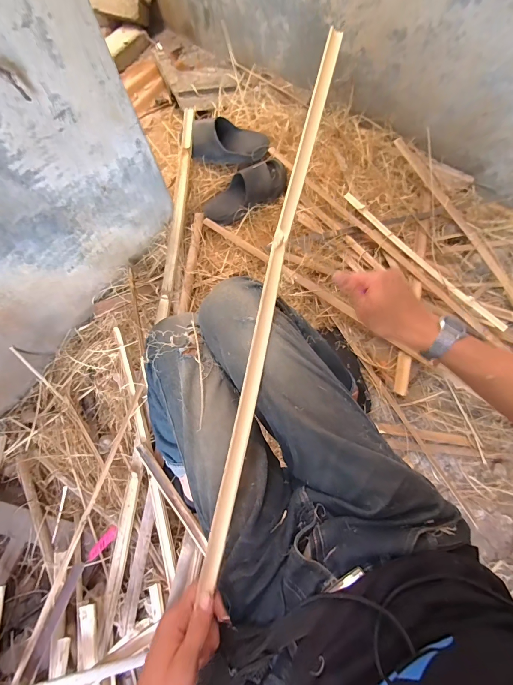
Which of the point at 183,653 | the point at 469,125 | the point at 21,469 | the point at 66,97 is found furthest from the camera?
the point at 469,125

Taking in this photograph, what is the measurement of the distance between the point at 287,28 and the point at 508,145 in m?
0.79

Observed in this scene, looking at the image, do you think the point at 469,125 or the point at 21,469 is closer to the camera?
the point at 21,469

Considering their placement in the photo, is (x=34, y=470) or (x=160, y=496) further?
(x=34, y=470)

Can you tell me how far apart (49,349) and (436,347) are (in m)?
0.96

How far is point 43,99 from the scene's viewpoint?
514 mm

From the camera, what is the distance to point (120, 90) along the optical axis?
606 mm

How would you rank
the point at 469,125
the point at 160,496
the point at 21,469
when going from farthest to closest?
1. the point at 469,125
2. the point at 21,469
3. the point at 160,496

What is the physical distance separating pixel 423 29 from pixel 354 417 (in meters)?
1.05

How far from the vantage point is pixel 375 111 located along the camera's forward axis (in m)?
1.01

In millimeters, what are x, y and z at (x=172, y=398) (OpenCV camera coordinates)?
(-128, 86, 465)

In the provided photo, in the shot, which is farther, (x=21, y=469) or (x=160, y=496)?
(x=21, y=469)

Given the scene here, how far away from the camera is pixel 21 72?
472 mm

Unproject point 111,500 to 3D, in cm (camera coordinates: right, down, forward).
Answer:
(-36.9, 40.4, 77.5)

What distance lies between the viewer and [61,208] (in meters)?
0.65

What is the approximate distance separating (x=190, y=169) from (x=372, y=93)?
2.096 feet

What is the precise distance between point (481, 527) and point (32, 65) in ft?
4.16

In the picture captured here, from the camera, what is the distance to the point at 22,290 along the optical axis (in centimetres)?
69.6

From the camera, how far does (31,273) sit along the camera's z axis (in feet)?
2.23

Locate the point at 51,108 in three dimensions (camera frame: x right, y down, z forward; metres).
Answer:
(-0.358, -0.409, 0.531)

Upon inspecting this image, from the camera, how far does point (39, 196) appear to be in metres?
0.60

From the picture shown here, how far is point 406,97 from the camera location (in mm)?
939

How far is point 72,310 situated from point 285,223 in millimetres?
695
